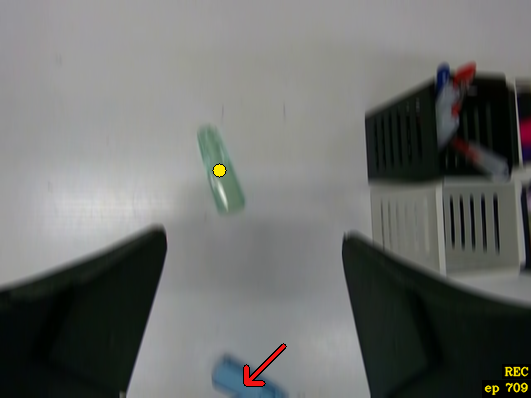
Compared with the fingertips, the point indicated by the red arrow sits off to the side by 12 mm to the left.
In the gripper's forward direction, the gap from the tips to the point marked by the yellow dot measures 139 mm.
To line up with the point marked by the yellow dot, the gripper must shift left.
